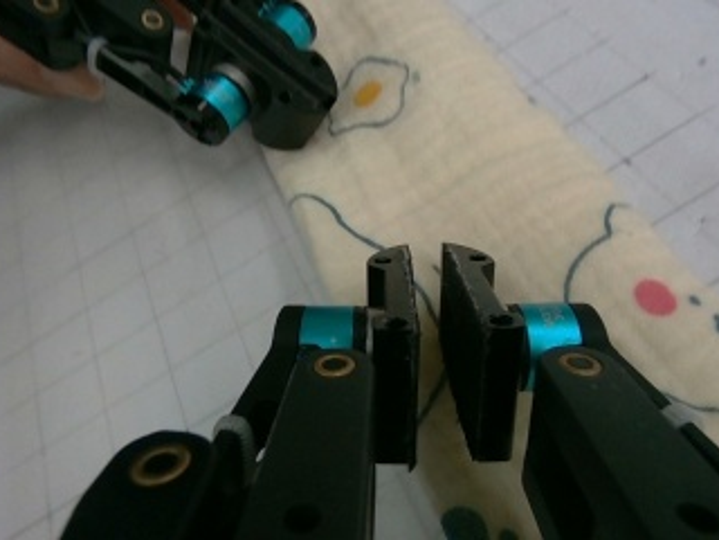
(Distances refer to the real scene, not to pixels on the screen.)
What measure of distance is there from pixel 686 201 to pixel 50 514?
7.57 inches

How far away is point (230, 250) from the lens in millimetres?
160

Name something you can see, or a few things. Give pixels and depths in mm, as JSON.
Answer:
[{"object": "cloth", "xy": [529, 169], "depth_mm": 108}]

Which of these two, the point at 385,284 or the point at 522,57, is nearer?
the point at 385,284

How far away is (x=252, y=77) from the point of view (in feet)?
0.433

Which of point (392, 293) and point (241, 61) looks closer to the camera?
point (392, 293)

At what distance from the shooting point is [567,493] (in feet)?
0.197

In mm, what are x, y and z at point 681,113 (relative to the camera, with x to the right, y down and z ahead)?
(89, -43, 131)

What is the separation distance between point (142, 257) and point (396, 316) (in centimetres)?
12.6

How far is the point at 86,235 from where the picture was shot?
0.609 ft

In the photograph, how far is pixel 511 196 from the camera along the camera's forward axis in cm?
10.4

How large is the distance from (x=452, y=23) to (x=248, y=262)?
0.099m

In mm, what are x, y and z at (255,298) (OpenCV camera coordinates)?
(-32, 9, 149)

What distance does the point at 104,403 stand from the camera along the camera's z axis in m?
0.150

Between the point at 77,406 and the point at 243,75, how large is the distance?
112 millimetres

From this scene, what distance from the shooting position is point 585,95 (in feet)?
0.469

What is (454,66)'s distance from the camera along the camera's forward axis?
0.433ft

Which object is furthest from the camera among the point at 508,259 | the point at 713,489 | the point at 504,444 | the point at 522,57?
the point at 522,57
